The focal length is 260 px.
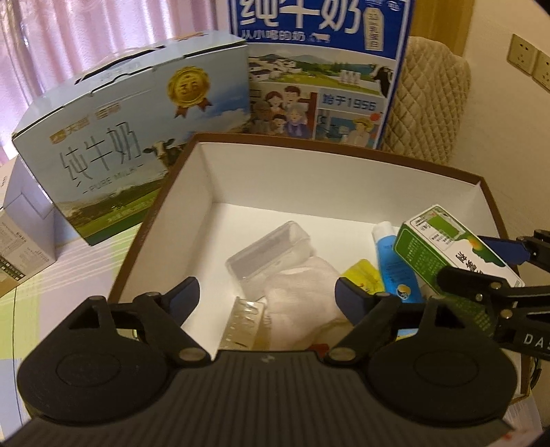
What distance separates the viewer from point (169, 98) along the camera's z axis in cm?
23.1

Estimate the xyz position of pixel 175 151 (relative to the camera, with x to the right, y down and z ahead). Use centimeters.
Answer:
(-11.1, -8.0, 28.4)

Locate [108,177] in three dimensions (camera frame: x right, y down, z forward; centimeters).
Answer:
(-18.5, -4.8, 25.4)

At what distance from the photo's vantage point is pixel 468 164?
618mm

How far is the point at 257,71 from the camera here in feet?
0.994

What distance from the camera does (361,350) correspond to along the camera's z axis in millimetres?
61

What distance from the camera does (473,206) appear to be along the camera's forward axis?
23.5 cm

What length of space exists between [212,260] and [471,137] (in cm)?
79.6

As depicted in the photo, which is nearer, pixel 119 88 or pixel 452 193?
pixel 119 88

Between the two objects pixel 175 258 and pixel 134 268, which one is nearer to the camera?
pixel 134 268

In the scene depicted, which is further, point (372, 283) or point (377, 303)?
point (372, 283)

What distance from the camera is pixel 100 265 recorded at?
0.949ft

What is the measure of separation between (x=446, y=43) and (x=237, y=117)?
606 millimetres

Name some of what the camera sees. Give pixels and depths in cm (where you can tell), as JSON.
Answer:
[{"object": "light blue milk carton box", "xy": [131, 138], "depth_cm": 23.8}, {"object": "yellow packet", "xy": [364, 275], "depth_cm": 25.9}, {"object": "tall dark blue milk box", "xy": [320, 69], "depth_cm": 28.7}, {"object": "clear plastic case", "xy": [272, 254]}, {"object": "ridged clear strip", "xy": [244, 323]}, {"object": "brown-rimmed white box", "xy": [206, 193], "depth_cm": 31.6}]

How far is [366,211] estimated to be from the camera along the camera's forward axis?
30.8 centimetres

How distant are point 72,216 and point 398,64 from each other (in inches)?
18.05

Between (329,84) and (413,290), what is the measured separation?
0.910ft

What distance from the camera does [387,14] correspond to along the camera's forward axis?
0.205 m
